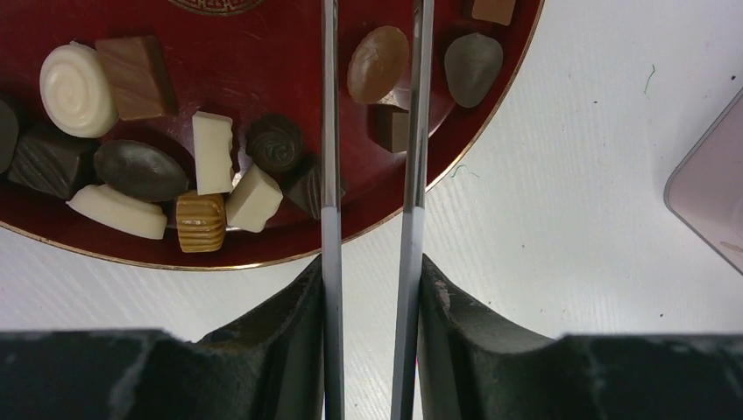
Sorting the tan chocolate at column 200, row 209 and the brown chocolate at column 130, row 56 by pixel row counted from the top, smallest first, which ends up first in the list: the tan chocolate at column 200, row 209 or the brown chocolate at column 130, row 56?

The brown chocolate

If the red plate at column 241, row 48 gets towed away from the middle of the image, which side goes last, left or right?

Right

